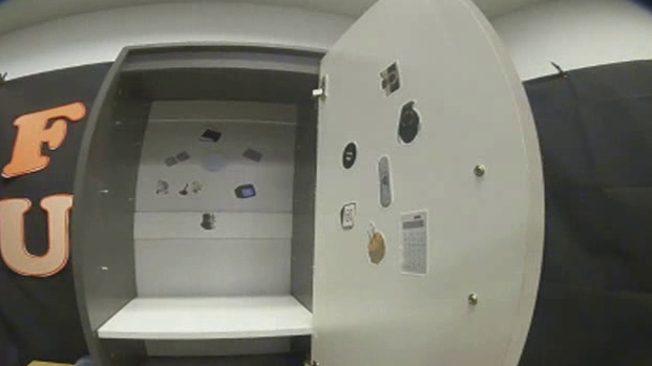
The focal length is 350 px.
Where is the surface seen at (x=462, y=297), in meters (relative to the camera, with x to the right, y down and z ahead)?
(0.090, 0.079, 0.192)

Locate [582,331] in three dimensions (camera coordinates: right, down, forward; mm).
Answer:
(816, 448, 718)

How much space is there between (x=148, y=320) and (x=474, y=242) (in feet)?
1.83

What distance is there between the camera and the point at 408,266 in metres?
0.26

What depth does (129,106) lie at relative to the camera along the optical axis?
1.921ft

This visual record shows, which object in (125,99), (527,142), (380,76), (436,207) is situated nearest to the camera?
(527,142)

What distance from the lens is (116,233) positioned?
556 millimetres

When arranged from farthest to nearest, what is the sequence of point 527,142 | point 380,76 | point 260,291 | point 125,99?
1. point 260,291
2. point 125,99
3. point 380,76
4. point 527,142

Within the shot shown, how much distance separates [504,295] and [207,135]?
2.482 ft

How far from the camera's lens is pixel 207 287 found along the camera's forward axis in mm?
717

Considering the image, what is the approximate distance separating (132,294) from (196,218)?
25.1 cm

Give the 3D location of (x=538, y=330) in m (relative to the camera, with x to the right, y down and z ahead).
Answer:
(0.733, 0.506, 0.859)

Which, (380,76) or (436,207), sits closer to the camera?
(436,207)

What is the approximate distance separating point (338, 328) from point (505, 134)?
1.107ft

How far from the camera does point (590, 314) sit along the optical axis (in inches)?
28.12

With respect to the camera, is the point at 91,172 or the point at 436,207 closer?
the point at 436,207

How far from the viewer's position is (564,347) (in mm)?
751

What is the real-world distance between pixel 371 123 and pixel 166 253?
594mm

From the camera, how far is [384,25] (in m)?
0.35

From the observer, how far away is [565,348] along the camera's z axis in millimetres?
746

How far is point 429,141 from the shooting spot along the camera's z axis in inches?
9.98

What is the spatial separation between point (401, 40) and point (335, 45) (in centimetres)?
24.1

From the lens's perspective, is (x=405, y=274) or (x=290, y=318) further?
(x=290, y=318)
